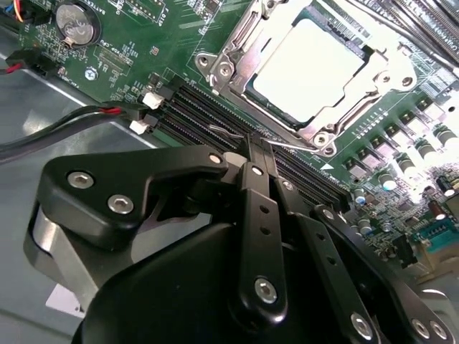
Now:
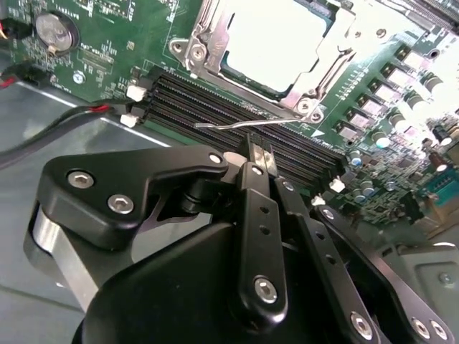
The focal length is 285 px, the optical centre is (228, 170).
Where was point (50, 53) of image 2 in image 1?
[66, 44]
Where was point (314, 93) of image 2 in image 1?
[332, 128]
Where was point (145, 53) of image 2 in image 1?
[167, 61]
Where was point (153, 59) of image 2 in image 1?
[175, 69]
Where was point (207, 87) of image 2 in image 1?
[226, 105]
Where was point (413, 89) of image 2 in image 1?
[425, 139]
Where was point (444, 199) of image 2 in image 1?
[437, 246]
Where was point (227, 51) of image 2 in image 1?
[255, 74]
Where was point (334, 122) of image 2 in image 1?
[345, 159]
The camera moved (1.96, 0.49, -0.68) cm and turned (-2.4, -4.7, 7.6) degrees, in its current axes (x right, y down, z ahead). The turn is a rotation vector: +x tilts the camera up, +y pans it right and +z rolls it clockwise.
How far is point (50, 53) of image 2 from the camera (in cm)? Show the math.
In image 1: (66, 44)
Lens distortion: small
Corrected for the turn = (66, 44) rotated by (2.4, 4.7, -7.6) degrees = (78, 56)
Parallax in x = 78 − 50 = 28 px
Pixels from centre = 78 − 228 = -150 px
Depth = (focal length × move right − pixels from centre × move ahead) ÷ parallax = (285 × 1.96 − (-150) × (-0.68)) ÷ 28 = (558.6 − 102) ÷ 28 = 456.6 ÷ 28 = 16.3 cm
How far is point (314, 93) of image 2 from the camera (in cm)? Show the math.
In image 1: (332, 128)
Lens distortion: small
Corrected for the turn = (332, 128) rotated by (2.4, 4.7, -7.6) degrees = (353, 99)
Parallax in x = 353 − 314 = 39 px
Pixels from centre = 353 − 228 = 125 px
Depth = (focal length × move right − pixels from centre × move ahead) ÷ parallax = (285 × 1.96 − 125 × (-0.68)) ÷ 39 = (558.6 − (-85)) ÷ 39 = 643.6 ÷ 39 = 16.5 cm
